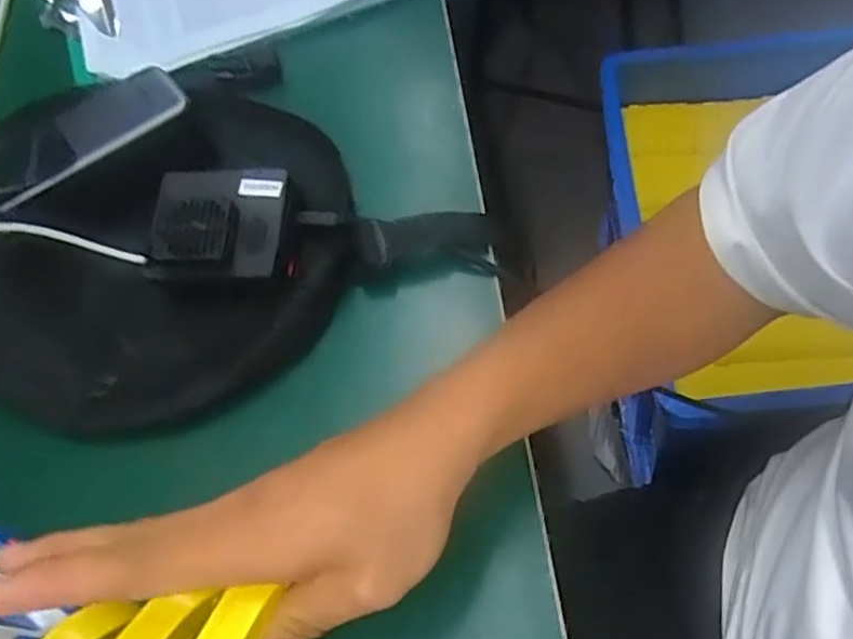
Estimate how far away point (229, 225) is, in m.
0.428
